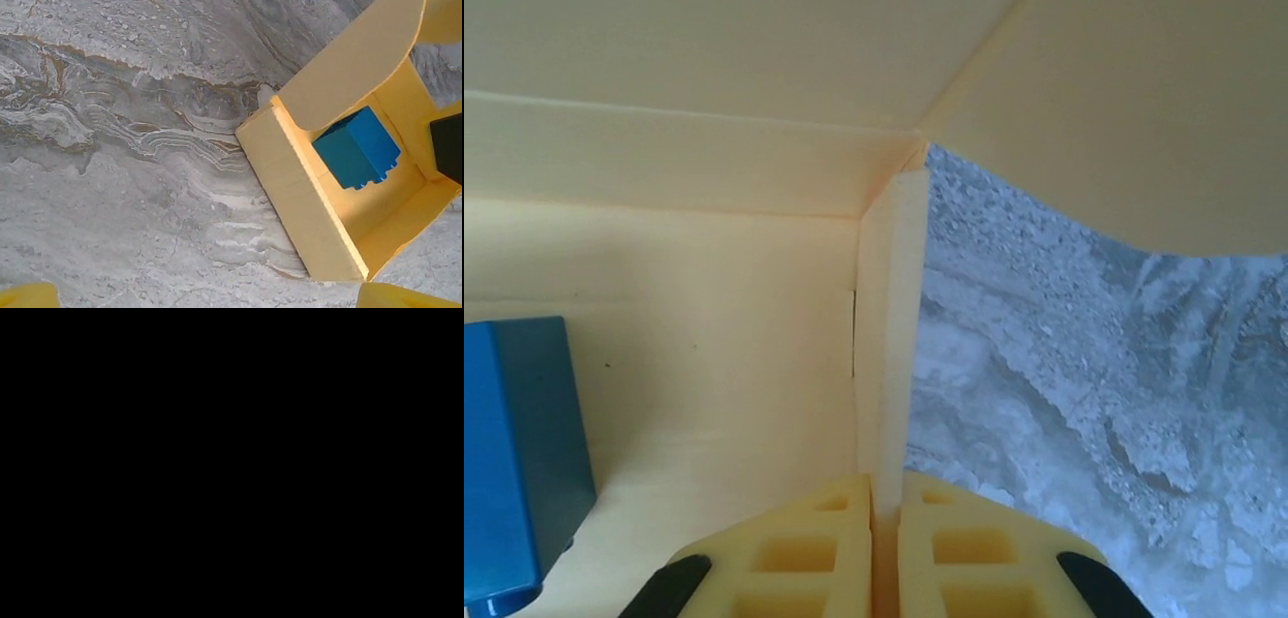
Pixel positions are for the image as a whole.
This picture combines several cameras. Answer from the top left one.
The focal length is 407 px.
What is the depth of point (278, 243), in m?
0.24
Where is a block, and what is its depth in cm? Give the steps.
Pixel: (359, 147)
Opposite edges: (331, 170), (387, 132)
Apparent span = √((387 − 331)² + (170 − 132)²) = 68 px
Physical span ≈ 4.2 cm
Distance from the camera = focal length × physical span ÷ apparent span = 407 × 4.2 ÷ 68 = 25.1 cm
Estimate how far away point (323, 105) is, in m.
0.19
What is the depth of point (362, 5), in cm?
36.2
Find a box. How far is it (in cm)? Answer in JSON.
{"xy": [321, 214], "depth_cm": 21.4}
